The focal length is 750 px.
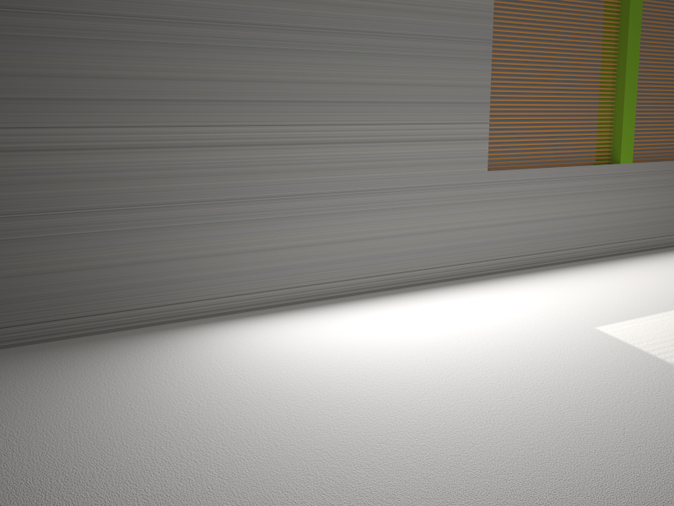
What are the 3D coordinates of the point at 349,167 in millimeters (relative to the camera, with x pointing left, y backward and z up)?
(-70, -4074, 470)

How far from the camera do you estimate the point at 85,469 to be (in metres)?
2.25

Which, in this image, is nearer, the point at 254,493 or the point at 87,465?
the point at 254,493

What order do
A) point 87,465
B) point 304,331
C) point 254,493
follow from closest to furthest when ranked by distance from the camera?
point 254,493, point 87,465, point 304,331

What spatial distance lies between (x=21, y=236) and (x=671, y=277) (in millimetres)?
3836

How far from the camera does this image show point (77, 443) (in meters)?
2.41

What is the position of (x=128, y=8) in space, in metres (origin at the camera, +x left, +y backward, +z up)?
(0.94, -3.28, 1.10)

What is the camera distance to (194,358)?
3.19 m

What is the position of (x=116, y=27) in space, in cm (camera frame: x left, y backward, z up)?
(99, -327, 101)

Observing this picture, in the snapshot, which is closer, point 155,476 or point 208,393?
point 155,476

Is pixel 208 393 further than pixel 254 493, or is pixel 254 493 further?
pixel 208 393

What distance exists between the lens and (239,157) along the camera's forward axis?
371cm

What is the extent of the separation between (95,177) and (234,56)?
891 millimetres

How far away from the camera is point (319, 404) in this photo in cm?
274

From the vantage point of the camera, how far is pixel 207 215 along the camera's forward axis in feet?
12.0

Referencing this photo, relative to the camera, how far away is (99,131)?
10.9 ft

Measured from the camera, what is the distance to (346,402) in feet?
9.06

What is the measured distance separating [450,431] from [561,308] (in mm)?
1739

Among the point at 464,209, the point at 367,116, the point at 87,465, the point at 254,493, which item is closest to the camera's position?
the point at 254,493

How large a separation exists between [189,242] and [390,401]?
1.39 metres

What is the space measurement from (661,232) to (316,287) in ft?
9.94

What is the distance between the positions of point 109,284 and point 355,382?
1.30m

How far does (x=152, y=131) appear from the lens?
136 inches
